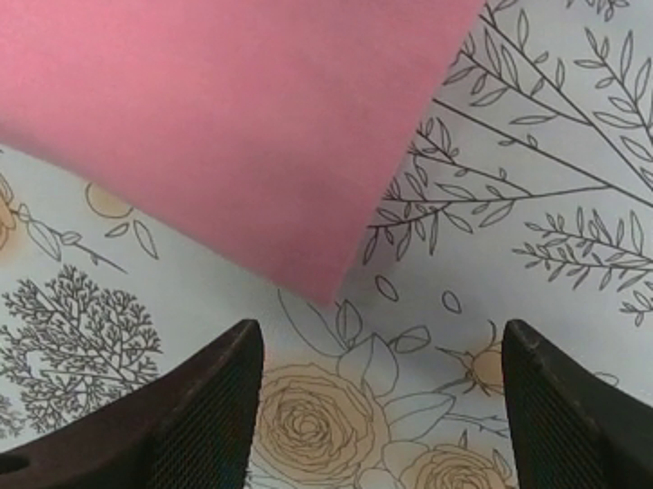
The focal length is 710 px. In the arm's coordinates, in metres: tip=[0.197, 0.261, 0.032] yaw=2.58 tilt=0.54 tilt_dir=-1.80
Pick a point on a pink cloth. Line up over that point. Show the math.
Pink cloth: pixel (199, 4)
Spot straight below the gripper: (398, 297)
Offset right in the image: about -0.039 m
Offset up in the image: about 0.065 m
Image right, in the arm's axes = (cos(yaw), sin(yaw)) = (cos(2.58), sin(2.58)) = (-0.846, 0.533)
Image up, in the arm's axes = (-sin(yaw), cos(yaw)) = (-0.533, -0.846)
Move = offset right * image right + offset up * image up = -0.039 * (-0.846, 0.533) + 0.065 * (-0.533, -0.846) = (-0.002, -0.076) m
New position = tip + move = (0.197, 0.261) + (-0.002, -0.076) = (0.195, 0.185) m
Length of the move = sqrt((-0.002)^2 + (-0.076)^2) = 0.076 m
Lined up before the move (within 0.02 m)? 0.076 >= 0.02, so no
